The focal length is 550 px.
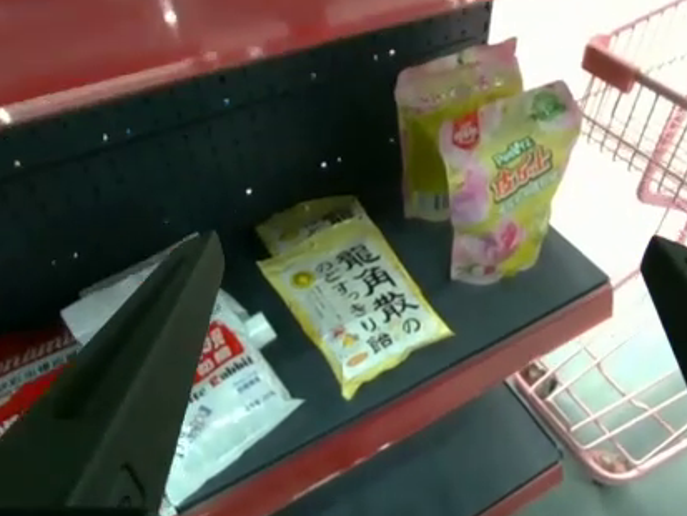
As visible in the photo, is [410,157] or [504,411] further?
[504,411]

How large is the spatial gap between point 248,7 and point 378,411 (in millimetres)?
395

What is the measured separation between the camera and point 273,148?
629 millimetres

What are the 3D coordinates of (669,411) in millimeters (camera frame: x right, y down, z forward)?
(646, 305, 1010)

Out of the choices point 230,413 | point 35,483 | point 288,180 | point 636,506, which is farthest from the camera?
point 636,506

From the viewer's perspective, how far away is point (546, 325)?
1.889ft

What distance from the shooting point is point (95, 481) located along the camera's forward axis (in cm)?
7.4

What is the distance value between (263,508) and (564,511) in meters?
0.639

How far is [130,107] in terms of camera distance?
20.77 inches

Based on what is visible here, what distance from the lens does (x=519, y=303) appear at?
587mm

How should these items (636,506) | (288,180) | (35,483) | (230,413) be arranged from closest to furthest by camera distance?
(35,483) → (230,413) → (288,180) → (636,506)

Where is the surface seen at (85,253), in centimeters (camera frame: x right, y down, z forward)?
(-26.9, -0.3, 59.9)

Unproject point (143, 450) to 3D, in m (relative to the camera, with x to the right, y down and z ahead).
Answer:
(-0.032, 0.031, 0.089)

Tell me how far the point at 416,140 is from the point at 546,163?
0.140 m

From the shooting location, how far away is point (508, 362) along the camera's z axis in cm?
56.9

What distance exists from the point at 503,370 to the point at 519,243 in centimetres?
13.8

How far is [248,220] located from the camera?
674 millimetres

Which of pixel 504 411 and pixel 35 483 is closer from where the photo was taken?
pixel 35 483

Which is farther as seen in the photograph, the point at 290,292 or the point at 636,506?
the point at 636,506

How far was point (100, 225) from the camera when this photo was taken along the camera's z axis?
23.08 inches

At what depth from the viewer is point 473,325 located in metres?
0.571

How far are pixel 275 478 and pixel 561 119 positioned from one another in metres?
0.445

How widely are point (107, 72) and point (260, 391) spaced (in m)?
0.359
